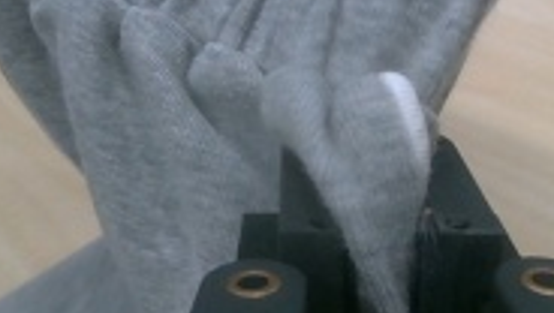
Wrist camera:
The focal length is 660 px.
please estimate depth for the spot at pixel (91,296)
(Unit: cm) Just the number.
26.4
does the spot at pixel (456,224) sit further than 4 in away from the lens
no
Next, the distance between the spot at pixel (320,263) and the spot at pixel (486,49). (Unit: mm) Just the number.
282
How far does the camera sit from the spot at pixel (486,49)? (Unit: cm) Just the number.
33.2
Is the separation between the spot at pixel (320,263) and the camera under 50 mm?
no
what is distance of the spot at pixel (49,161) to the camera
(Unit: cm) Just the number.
33.7
